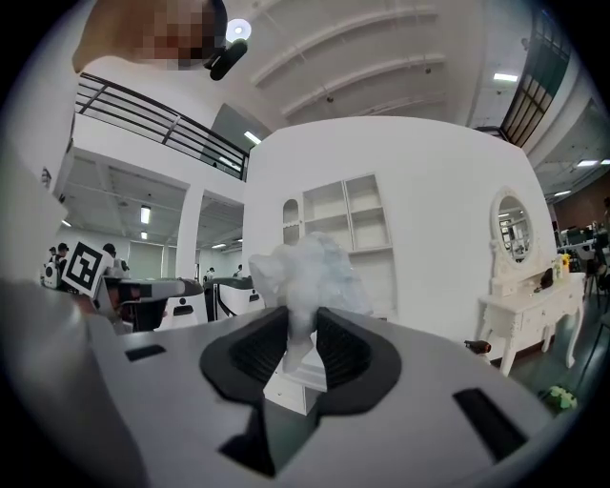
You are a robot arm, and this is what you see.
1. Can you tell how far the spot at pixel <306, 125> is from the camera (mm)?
1917 mm.
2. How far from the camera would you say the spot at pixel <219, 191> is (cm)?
208.2 cm.
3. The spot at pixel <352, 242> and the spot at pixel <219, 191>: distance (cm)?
217.6 cm.
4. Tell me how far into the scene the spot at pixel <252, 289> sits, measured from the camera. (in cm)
152.6 cm.
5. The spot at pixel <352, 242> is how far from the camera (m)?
1.084 m.
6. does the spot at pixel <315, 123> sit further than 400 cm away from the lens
No.
